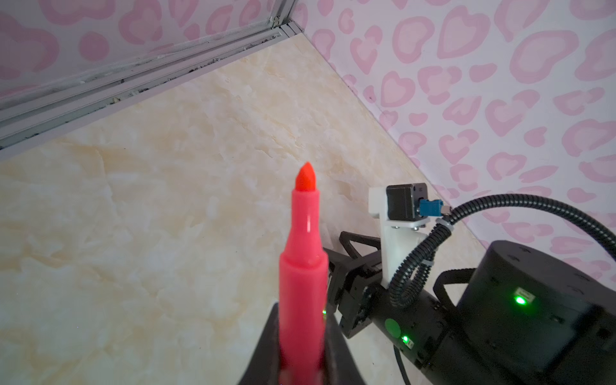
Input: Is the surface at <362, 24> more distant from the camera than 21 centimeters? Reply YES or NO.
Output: YES.
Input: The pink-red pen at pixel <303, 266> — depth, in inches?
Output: 2.4 inches.
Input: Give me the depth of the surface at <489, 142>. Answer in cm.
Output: 44.5 centimeters.
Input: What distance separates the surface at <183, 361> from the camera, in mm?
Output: 192 millimeters.
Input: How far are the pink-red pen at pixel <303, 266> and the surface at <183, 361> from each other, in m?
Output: 0.208 meters.
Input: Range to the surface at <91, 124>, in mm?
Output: 220 millimeters.
